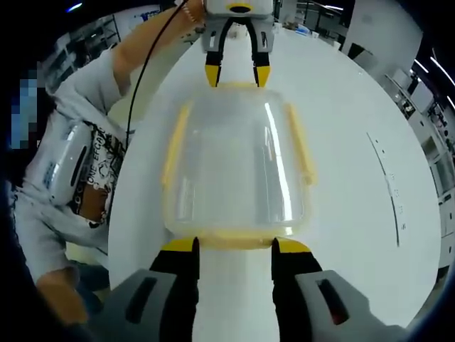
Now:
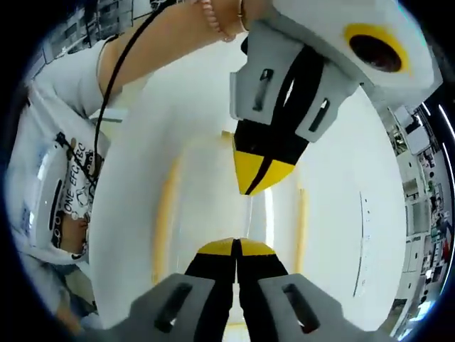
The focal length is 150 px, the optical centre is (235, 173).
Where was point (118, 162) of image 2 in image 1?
[138, 135]
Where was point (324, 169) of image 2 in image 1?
[320, 113]
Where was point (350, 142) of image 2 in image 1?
[343, 95]
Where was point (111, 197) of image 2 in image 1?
[131, 160]
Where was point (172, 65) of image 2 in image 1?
[173, 71]
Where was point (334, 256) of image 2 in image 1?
[359, 190]
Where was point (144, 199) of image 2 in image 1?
[160, 153]
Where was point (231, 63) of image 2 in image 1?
hidden
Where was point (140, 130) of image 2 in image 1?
[155, 112]
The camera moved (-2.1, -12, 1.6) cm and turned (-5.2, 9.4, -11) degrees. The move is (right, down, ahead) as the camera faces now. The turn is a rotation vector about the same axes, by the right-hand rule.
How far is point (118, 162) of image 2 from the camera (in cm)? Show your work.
Match in image 1: (138, 135)
Lens distortion: too large to triangulate
Estimated depth ≈ 19.2 cm
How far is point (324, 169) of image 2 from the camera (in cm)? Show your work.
Match in image 1: (320, 113)
Lens distortion: too large to triangulate
Estimated depth ≈ 28.5 cm
